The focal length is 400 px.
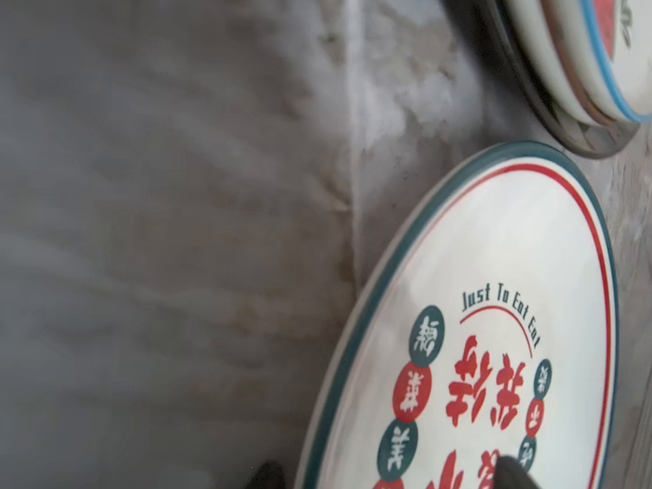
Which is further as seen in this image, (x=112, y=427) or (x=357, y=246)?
(x=357, y=246)

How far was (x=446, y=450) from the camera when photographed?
126mm

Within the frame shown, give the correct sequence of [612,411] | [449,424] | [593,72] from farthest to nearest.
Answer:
[612,411]
[449,424]
[593,72]

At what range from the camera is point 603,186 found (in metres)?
0.216

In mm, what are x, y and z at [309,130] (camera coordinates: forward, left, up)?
(97, 3, 25)

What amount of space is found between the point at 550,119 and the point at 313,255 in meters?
0.093

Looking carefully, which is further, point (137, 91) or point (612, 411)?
point (612, 411)

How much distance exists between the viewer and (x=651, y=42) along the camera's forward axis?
0.158m

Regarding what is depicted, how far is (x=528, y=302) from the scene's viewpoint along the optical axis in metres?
0.149

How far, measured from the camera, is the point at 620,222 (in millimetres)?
237

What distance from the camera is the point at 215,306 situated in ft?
0.282

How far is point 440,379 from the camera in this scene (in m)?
0.119

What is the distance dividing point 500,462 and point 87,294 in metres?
0.089

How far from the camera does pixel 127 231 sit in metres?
0.077

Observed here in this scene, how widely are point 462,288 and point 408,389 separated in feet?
0.111

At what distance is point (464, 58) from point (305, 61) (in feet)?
0.219

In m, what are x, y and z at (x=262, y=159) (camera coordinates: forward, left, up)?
(0.090, 0.013, 0.017)

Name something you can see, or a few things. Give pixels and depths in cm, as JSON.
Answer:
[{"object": "red-lettered plate", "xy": [472, 316], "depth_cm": 12.7}]
